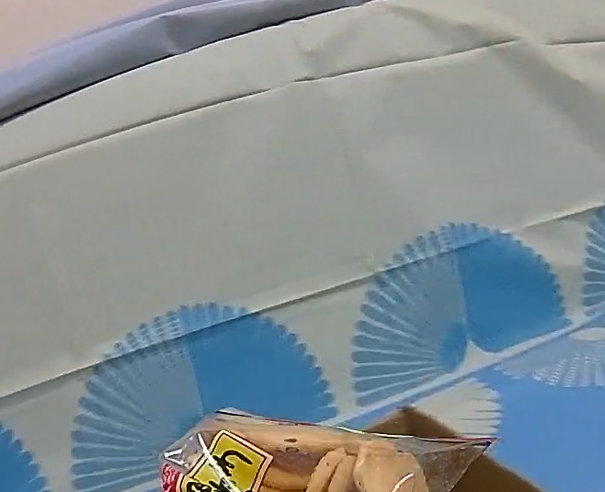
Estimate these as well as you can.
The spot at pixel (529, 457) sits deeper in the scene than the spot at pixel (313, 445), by 40.0 cm.
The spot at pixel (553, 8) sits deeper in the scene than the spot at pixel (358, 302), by 10.6 cm.
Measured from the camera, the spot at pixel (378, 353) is 70.5 cm away.
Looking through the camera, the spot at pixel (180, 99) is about 70.1 cm away.
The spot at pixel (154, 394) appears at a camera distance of 65.0 cm.
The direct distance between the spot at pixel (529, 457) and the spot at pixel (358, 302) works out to 24.7 cm.
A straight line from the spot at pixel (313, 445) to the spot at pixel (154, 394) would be 54.7 cm long.
